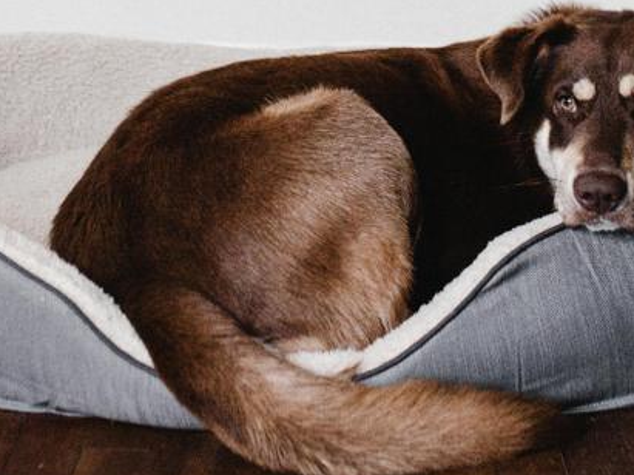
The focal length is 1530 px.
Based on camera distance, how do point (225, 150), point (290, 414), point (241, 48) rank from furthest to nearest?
1. point (241, 48)
2. point (225, 150)
3. point (290, 414)

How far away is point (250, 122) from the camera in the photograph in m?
2.53

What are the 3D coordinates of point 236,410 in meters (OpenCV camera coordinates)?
(-0.11, 0.24, 2.10)

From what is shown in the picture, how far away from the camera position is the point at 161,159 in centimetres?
246

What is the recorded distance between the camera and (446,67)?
2957 mm

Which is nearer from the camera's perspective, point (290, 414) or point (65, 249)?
point (290, 414)

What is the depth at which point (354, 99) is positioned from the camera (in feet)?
8.55

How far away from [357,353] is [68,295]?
450 millimetres

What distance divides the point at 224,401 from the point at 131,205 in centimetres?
44

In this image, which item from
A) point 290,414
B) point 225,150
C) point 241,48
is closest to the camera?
point 290,414

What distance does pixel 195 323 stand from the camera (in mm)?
2188

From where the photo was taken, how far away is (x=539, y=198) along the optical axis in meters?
2.82

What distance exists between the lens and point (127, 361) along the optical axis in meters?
2.30

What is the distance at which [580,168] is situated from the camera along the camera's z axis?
2.46 meters

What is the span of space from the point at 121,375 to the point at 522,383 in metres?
0.61

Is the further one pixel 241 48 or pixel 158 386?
pixel 241 48

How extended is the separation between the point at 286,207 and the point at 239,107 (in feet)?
0.98

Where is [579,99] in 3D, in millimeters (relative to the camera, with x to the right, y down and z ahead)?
(449, -236, 2616)

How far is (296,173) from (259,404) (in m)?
0.48

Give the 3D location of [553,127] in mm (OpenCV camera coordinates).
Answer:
(413, -193, 2674)

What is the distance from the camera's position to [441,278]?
2.69 metres

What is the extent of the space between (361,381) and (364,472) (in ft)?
0.69

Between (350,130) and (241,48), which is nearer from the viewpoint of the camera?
(350,130)
